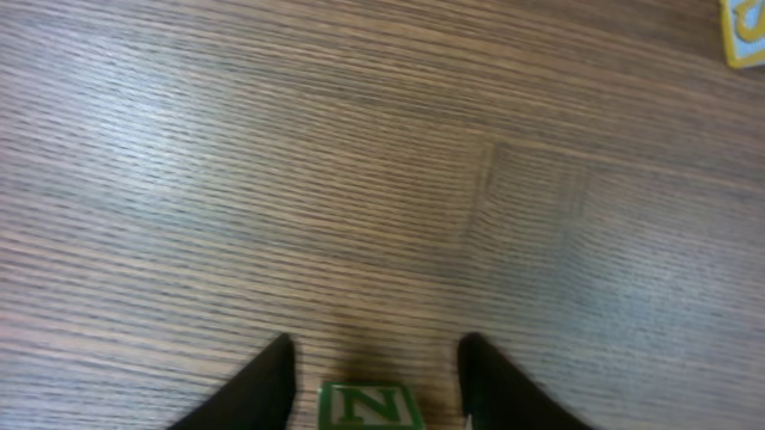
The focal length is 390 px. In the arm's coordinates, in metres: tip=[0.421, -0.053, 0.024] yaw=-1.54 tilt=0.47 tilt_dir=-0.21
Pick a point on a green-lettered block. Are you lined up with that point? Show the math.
Green-lettered block: at (375, 406)
Going straight down, the gripper lands at: (368, 316)
Gap right in the image ≈ 0.000 m
Gap up in the image ≈ -0.022 m
Image right, in the arm's axes = (cos(yaw), sin(yaw)) = (cos(-1.54), sin(-1.54)) = (0.031, -1.000)
Image up, in the arm's axes = (-sin(yaw), cos(yaw)) = (1.000, 0.031)
Move = gap right · image right + gap up · image up = 0.000 · (0.031, -1.000) + (-0.022) · (1.000, 0.031) = (-0.022, -0.001) m
Goal = tip + move = (0.421, -0.053) + (-0.022, -0.001) = (0.399, -0.054) m
Distance to move = √((-0.022)² + (-0.001)²) = 0.022 m
Lined up (within 0.02 m)? 0.022 ≥ 0.02, so no
